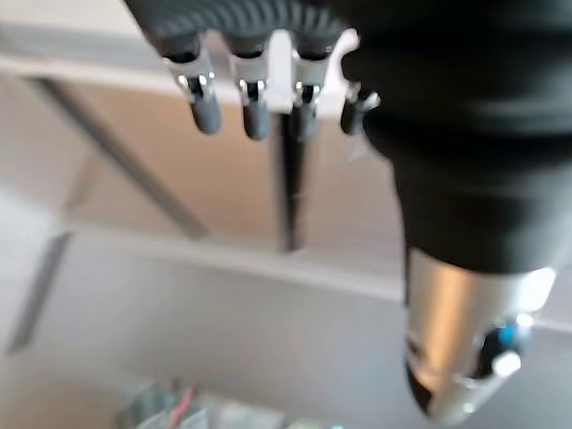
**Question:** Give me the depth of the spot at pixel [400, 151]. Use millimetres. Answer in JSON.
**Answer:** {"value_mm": 61}

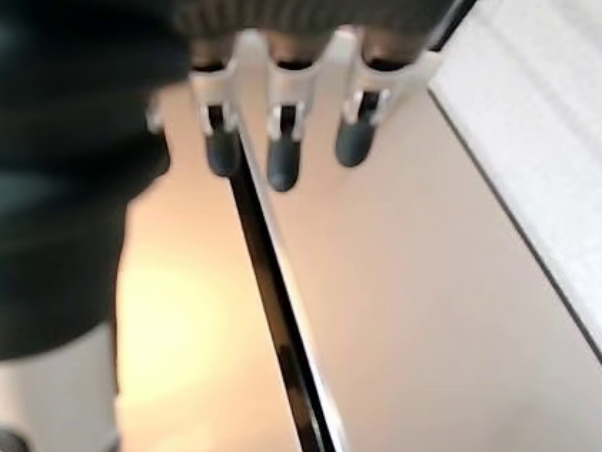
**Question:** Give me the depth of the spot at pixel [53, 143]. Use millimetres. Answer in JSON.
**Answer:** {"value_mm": 58}

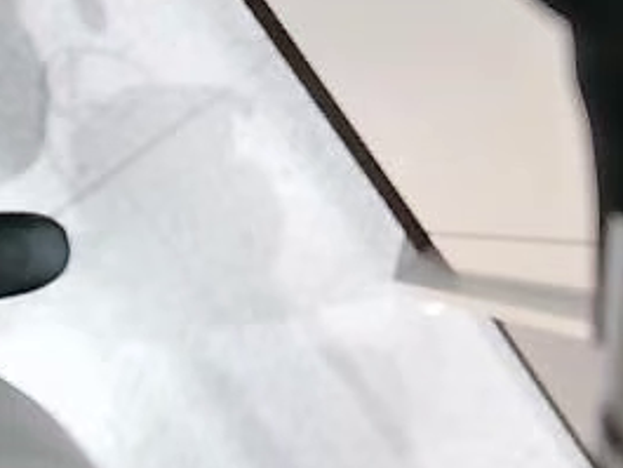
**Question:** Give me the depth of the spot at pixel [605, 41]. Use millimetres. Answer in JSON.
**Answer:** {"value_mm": 63}

